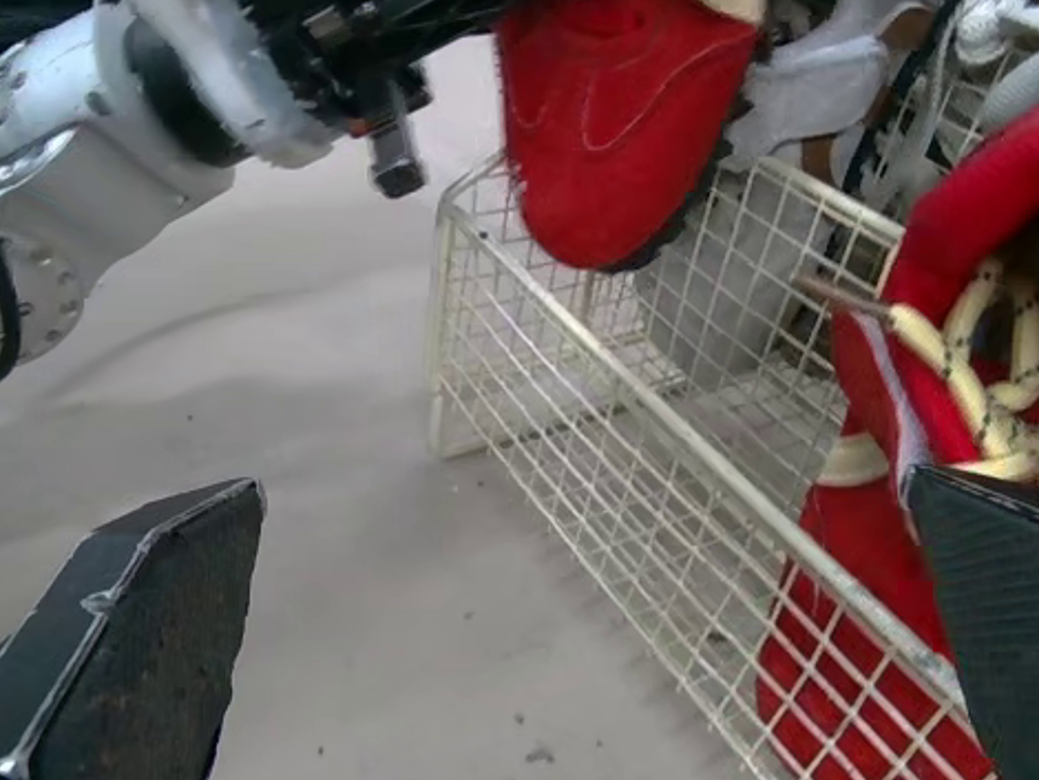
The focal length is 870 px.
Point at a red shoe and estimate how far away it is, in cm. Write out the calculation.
Position in the image: (624, 62)
Opposite edges: (500, 57), (742, 81)
Apparent size = √((742 - 500)² + (81 - 57)²) = 243 px
Physical size ≈ 6.1 cm
Distance = focal length × physical size / apparent size = 870 × 6.1 / 243 = 21.8 cm
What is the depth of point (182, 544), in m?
0.080
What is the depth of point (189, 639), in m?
0.079
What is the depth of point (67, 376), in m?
0.332
